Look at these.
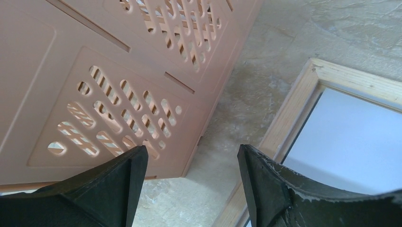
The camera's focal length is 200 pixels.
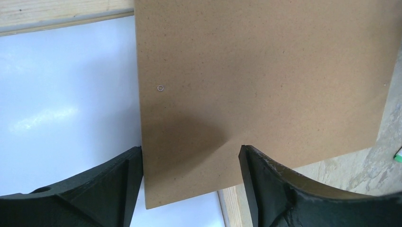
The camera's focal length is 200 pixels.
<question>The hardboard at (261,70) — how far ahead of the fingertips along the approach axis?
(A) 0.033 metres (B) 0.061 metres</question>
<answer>B</answer>
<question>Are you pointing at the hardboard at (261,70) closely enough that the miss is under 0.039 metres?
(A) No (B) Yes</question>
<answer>A</answer>
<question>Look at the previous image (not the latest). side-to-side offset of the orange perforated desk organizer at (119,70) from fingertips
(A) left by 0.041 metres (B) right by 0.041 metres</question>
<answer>A</answer>
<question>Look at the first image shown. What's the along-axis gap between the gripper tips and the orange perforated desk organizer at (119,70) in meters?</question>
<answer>0.015 metres</answer>
